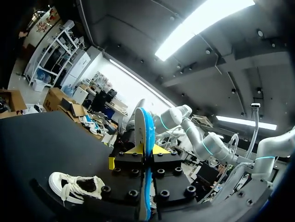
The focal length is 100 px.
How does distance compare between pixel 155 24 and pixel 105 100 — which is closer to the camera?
pixel 155 24

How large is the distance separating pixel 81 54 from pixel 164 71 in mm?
3702

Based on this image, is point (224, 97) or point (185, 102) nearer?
point (224, 97)

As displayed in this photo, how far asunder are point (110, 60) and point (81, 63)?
168.4 cm

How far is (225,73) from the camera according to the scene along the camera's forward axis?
2.12 meters

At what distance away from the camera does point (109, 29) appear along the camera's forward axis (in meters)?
3.06

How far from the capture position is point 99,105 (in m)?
3.25

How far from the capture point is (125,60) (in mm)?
4307

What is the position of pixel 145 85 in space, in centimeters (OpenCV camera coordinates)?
(-13.8, -121.6, 503.3)

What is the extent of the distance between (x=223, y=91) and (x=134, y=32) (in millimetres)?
3938

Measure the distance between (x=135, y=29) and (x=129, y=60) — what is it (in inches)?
74.16

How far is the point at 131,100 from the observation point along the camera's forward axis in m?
4.88

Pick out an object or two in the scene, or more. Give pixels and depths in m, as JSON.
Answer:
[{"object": "insole", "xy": [150, 131], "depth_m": 0.109}]

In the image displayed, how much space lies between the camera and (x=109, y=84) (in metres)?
4.60

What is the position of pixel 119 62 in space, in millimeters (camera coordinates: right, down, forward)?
(-1387, -2253, 4239)

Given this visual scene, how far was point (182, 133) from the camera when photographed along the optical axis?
1.42 metres

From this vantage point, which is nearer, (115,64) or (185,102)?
(115,64)

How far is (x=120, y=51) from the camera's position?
419.7 centimetres
